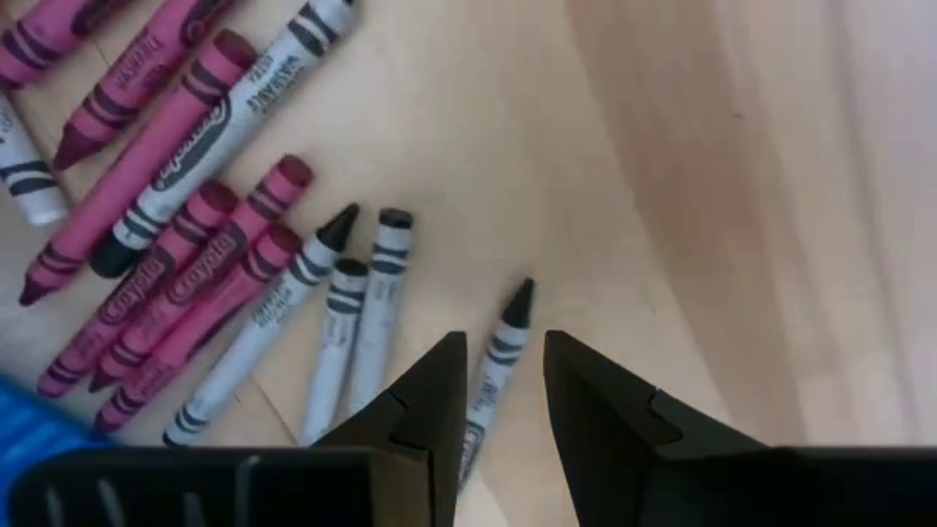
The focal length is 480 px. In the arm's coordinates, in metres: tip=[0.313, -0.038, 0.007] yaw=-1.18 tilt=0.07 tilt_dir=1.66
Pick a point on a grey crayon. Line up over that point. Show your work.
Grey crayon: pixel (513, 331)
Where the gripper would land: (512, 326)
Gap right in the image ≈ 0.001 m
Gap up in the image ≈ -0.001 m
Image right, in the arm's axes = (cos(yaw), sin(yaw)) = (cos(-1.18), sin(-1.18)) = (0.381, -0.925)
Image up, in the arm's axes = (-sin(yaw), cos(yaw)) = (0.925, 0.381)
Move = gap right × image right + gap up × image up = 0.001 × (0.381, -0.925) + (-0.001) × (0.925, 0.381) = (-0.001, -0.001) m
New position = tip + move = (0.313, -0.038) + (-0.001, -0.001) = (0.312, -0.039) m
Distance to move = √((-0.001)² + (-0.001)²) = 0.001 m
Lined up before moving (within 0.02 m)? 0.001 < 0.02, so yes
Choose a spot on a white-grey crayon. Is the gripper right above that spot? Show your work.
White-grey crayon: pixel (349, 275)
Where the gripper would land: (512, 326)
Gap right in the image ≈ -0.040 m
Gap up in the image ≈ 0.014 m
Image right, in the arm's axes = (cos(yaw), sin(yaw)) = (cos(-1.18), sin(-1.18)) = (0.381, -0.925)
Image up, in the arm's axes = (-sin(yaw), cos(yaw)) = (0.925, 0.381)
Move = gap right × image right + gap up × image up = -0.040 × (0.381, -0.925) + 0.014 × (0.925, 0.381) = (-0.002, 0.042) m
New position = tip + move = (0.313, -0.038) + (-0.002, 0.042) = (0.311, 0.004) m
Distance to move = √((-0.002)² + 0.042²) = 0.042 m
Lined up (within 0.02 m)? 0.042 ≥ 0.02, so no
